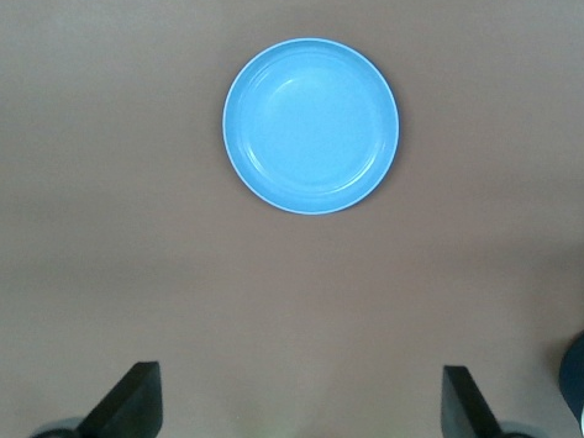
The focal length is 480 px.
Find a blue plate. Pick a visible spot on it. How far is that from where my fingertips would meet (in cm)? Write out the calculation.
Where the fingertips would meet: pixel (306, 376), depth ~ 16.4 cm
Blue plate: pixel (311, 111), depth ~ 54.9 cm
Forward = object depth - fingertip depth = 54.9 - 16.4 = 38.5 cm
Right of the fingertips ~ -1.9 cm
Down from the fingertips ~ -16.5 cm
Total distance = sqrt(forward**2 + right**2 + down**2) = sqrt(38.5**2 + (-1.9)**2 + (-16.5)**2) = 41.9 cm
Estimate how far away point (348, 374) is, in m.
0.65
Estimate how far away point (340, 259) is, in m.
0.61
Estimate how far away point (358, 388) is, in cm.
65.5
